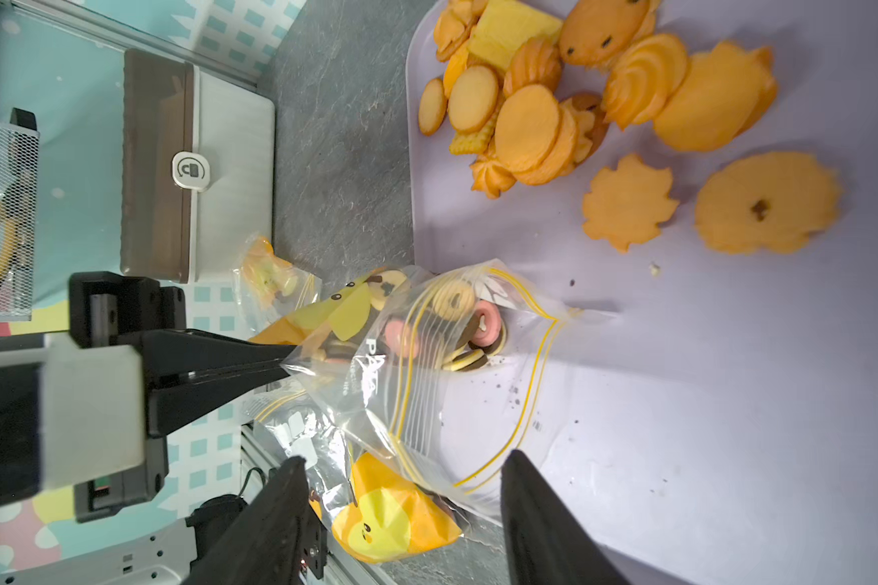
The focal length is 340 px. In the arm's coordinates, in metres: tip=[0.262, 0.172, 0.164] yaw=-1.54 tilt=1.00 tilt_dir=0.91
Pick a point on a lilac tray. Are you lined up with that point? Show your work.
Lilac tray: at (720, 458)
Spot straight below the gripper: (604, 406)
Gap right in the image ≈ 0.048 m
Gap up in the image ≈ -0.013 m
Image right, in the arm's axes = (cos(yaw), sin(yaw)) = (cos(-1.54), sin(-1.54)) = (0.031, -1.000)
Image up, in the arm's axes = (-sin(yaw), cos(yaw)) = (1.000, 0.031)
Move = gap right · image right + gap up · image up = 0.048 · (0.031, -1.000) + (-0.013) · (1.000, 0.031) = (-0.012, -0.048) m
Target = tip + move = (0.262, 0.172) + (-0.012, -0.048) = (0.250, 0.124) m
Distance to move = √((-0.012)² + (-0.048)²) = 0.049 m
Lined up (within 0.02 m)? 0.049 ≥ 0.02, so no
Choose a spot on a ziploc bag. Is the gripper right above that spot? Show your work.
Ziploc bag: at (466, 339)
Spot straight below the gripper: (604, 406)
Gap right in the image ≈ -0.063 m
Gap up in the image ≈ 0.034 m
Image right, in the arm's axes = (cos(yaw), sin(yaw)) = (cos(-1.54), sin(-1.54)) = (0.031, -1.000)
Image up, in the arm's axes = (-sin(yaw), cos(yaw)) = (1.000, 0.031)
Move = gap right · image right + gap up · image up = -0.063 · (0.031, -1.000) + 0.034 · (1.000, 0.031) = (0.032, 0.064) m
Target = tip + move = (0.262, 0.172) + (0.032, 0.064) = (0.294, 0.236) m
Distance to move = √(0.032² + 0.064²) = 0.072 m
Lined up (within 0.02 m)? 0.072 ≥ 0.02, so no
